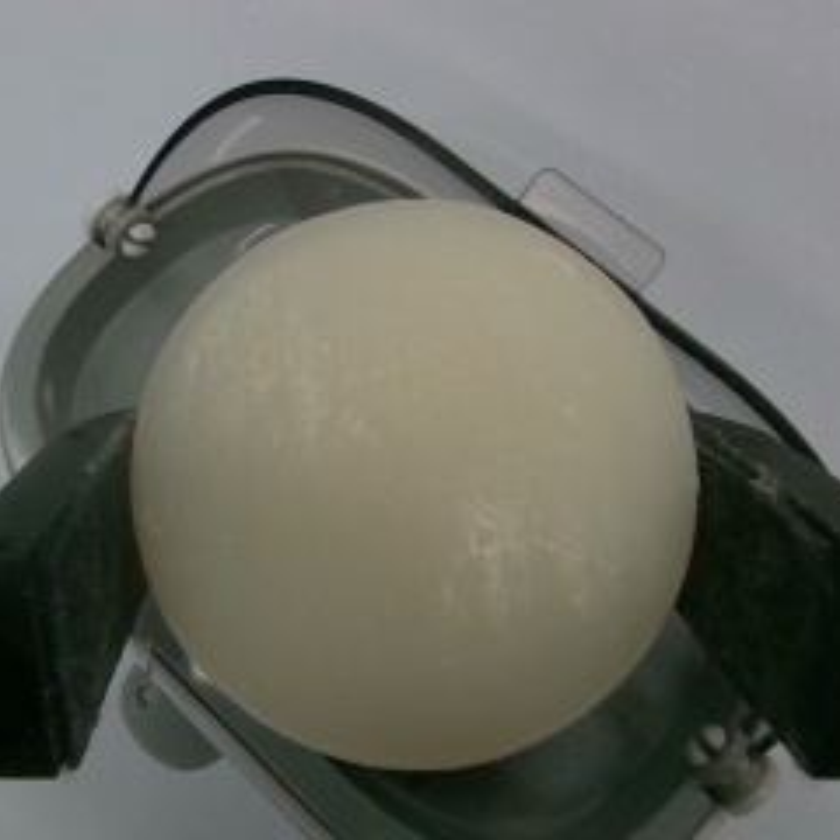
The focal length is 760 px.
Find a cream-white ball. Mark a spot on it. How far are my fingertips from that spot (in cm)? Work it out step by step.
Where the fingertips would meet: pixel (401, 463), depth ≈ 11.2 cm
Cream-white ball: pixel (418, 470), depth ≈ 7.4 cm
Forward = object depth - fingertip depth = 7.4 - 11.2 = -3.8 cm
Right of the fingertips ≈ -0.1 cm
Down from the fingertips ≈ -0.2 cm
Straight-line distance = √(forward² + right² + down²) = √((-3.8)² + (-0.1)² + (-0.2)²) = 3.8 cm
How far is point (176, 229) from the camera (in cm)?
13.0
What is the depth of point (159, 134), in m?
0.18
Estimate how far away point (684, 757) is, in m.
0.10
